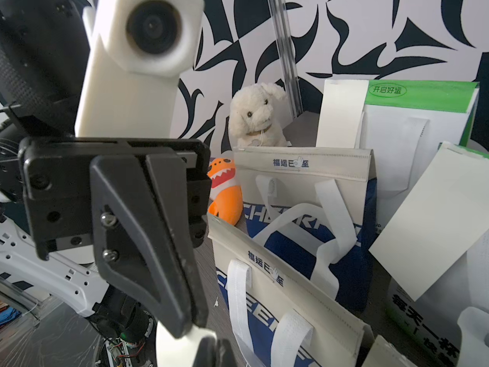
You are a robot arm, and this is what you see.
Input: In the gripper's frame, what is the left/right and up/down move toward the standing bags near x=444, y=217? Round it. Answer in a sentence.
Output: To center the standing bags near x=444, y=217 on the tool axis, the gripper moves 21 centimeters to the right and 3 centimeters down.
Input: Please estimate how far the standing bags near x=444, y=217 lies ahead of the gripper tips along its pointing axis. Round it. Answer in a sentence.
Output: Along where the gripper points, the separation between its tips and the standing bags near x=444, y=217 is 15 centimeters.
